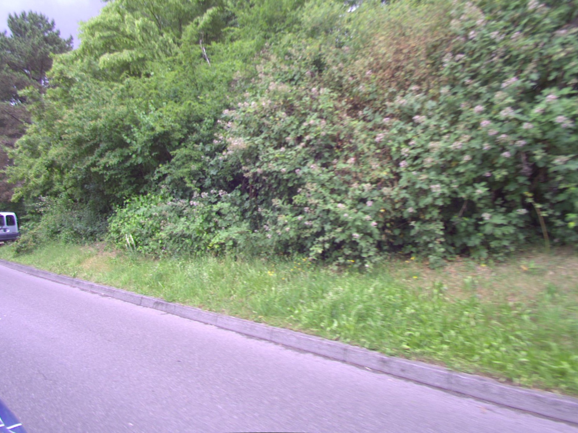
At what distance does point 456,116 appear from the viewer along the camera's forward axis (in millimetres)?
5323

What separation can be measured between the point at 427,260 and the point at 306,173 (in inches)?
90.9

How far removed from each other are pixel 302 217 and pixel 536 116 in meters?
3.33

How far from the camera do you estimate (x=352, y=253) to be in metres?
6.17

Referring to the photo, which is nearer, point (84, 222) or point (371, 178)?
point (371, 178)

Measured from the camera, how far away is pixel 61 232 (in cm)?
1311

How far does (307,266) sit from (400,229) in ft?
5.30

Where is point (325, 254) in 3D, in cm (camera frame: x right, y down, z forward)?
(64, 65, 637)

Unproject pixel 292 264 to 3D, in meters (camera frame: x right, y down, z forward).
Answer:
(0.04, 0.83, 6.45)

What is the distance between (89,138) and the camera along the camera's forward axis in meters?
9.94

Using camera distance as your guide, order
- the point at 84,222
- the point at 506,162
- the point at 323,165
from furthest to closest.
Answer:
the point at 84,222
the point at 323,165
the point at 506,162

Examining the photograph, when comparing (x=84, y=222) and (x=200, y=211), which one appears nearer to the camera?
(x=200, y=211)

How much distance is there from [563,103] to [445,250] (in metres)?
2.07

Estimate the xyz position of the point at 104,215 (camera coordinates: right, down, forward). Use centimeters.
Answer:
(-672, -2, 1276)

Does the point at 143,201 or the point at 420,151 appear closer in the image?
the point at 420,151

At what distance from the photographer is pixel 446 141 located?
17.3ft

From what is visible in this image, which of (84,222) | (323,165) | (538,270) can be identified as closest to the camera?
(538,270)

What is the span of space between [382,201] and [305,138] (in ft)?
5.75

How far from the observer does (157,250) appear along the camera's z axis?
323 inches

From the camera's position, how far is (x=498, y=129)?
4743 mm

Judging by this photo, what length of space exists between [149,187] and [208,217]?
2.92m

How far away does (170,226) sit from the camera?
8.03 meters

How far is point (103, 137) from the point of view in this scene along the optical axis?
919cm
